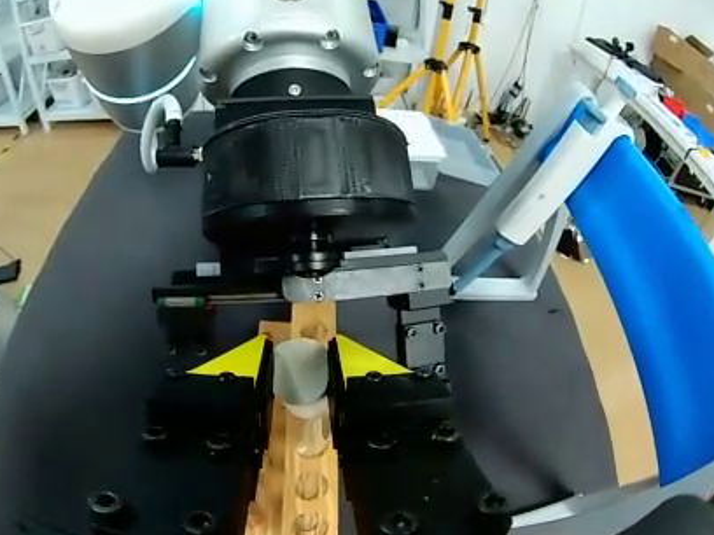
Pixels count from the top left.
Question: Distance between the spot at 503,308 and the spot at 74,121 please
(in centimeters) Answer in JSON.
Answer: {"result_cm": 257.5}

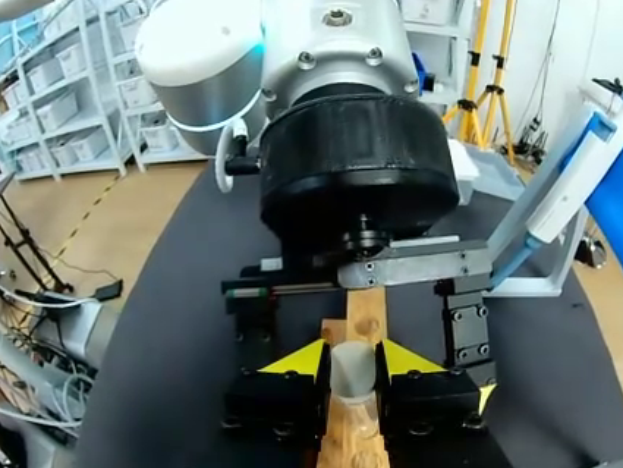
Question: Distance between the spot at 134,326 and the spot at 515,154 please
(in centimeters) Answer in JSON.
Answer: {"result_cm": 266.7}

